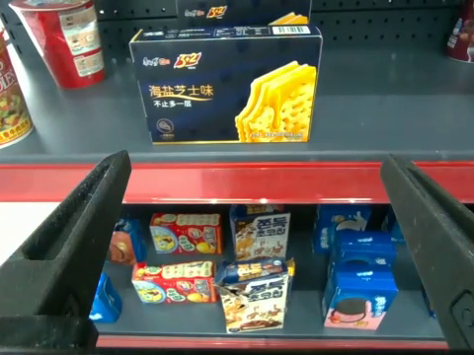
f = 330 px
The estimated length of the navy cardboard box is 0.161 m.
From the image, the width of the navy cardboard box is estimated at 0.105 m.
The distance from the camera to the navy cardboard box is 0.293 m.
